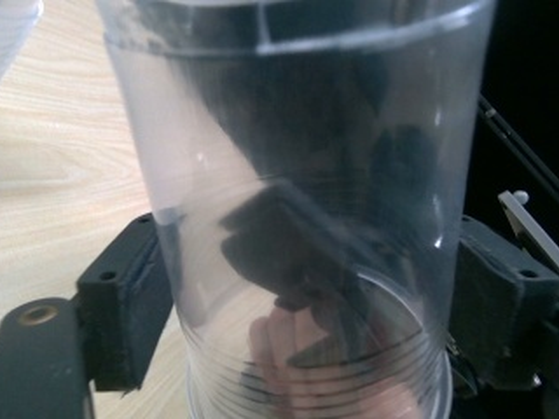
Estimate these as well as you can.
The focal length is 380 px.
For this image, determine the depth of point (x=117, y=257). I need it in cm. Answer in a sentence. Measured from the camera, point (x=117, y=257) is 7.6 centimeters away.
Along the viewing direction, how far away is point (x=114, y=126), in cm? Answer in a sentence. In this image, the depth of point (x=114, y=126) is roughly 32.8 centimeters.
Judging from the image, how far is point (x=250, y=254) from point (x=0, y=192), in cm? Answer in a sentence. The segment joining point (x=250, y=254) and point (x=0, y=192) has a length of 19.7 centimeters.
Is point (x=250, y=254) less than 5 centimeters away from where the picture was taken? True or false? False.
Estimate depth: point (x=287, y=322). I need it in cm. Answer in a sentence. In camera coordinates, point (x=287, y=322) has a depth of 7.0 centimeters.
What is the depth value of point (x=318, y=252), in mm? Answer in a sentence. Looking through the camera, point (x=318, y=252) is about 66 millimeters away.
